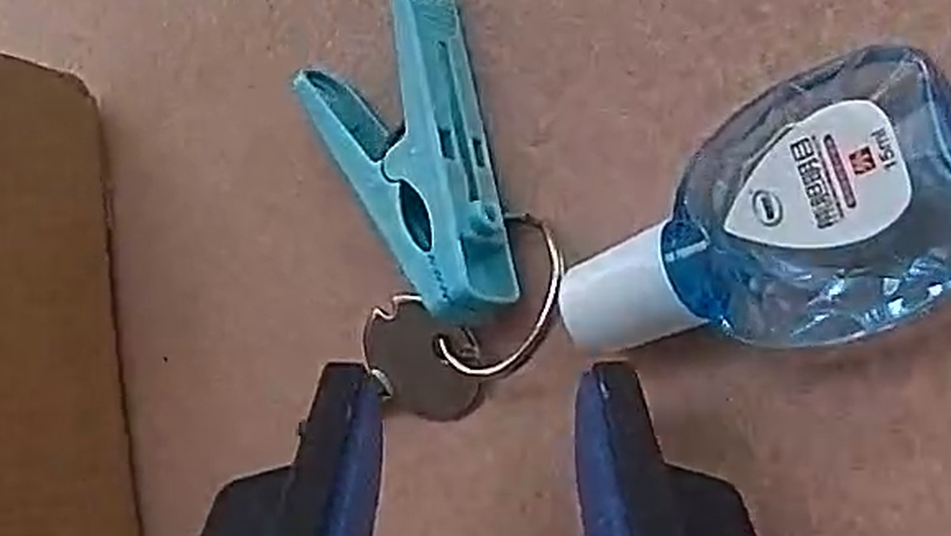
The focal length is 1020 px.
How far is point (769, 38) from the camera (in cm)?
12.8
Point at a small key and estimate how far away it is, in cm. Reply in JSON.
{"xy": [401, 342], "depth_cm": 15.1}
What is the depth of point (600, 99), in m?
0.143
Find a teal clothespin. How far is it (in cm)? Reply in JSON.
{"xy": [429, 186], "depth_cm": 14.2}
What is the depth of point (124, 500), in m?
0.188
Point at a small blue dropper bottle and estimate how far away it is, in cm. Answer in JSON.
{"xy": [840, 209], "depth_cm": 10.2}
